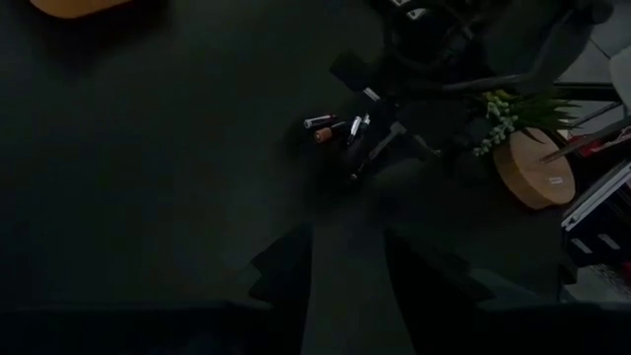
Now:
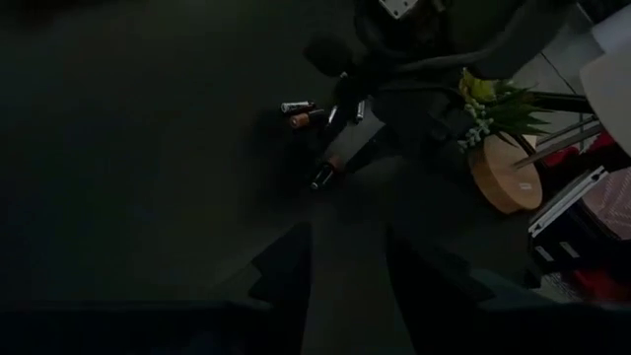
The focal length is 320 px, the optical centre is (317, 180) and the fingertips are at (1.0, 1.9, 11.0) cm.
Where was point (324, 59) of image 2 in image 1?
[350, 75]
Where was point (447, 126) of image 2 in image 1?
[469, 134]
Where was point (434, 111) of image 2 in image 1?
[456, 121]
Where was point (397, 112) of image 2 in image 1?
[420, 121]
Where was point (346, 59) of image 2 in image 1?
[371, 74]
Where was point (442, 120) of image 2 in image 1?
[464, 128]
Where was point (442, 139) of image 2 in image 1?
[464, 145]
